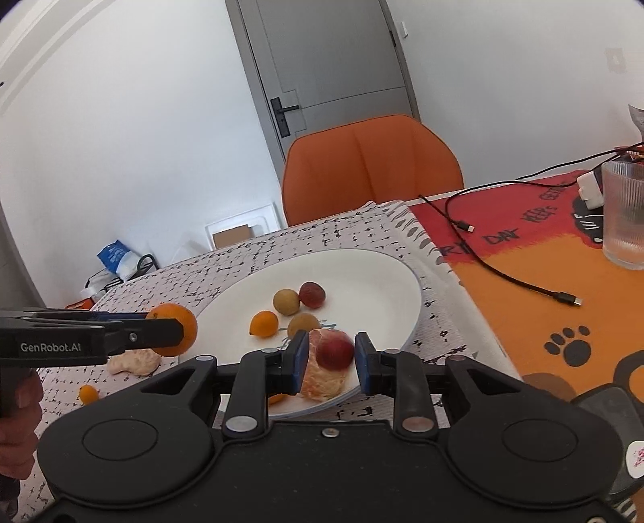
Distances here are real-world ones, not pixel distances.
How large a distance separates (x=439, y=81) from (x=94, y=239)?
7.966 feet

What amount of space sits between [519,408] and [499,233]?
0.34m

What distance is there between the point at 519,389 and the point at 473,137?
4.057 feet

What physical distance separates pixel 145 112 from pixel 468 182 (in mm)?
1859

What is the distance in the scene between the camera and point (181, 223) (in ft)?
5.74

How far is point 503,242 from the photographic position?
319 millimetres

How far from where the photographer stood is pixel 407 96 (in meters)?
1.50

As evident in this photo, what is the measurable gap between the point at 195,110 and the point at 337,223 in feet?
4.93

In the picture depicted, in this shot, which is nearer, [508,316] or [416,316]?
[416,316]

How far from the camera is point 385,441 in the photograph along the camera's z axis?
5.2 centimetres

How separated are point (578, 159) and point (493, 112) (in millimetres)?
414

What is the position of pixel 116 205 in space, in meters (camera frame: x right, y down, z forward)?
(-1.465, -0.409, 1.648)

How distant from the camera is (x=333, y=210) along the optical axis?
2.475 ft

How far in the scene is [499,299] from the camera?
0.783ft

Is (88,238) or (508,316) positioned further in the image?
(88,238)

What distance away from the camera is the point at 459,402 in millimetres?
68

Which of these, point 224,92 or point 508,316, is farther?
point 224,92

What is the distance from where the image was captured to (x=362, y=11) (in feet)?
4.12

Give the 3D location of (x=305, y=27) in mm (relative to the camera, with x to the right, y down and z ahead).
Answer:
(-141, -1330, 1289)

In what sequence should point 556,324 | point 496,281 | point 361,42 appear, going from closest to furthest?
point 556,324 < point 496,281 < point 361,42

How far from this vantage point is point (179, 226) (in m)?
1.76

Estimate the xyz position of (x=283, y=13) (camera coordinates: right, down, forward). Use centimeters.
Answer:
(-26.3, -142.6, 123.6)

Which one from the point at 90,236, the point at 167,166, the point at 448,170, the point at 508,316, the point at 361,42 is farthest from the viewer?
the point at 90,236
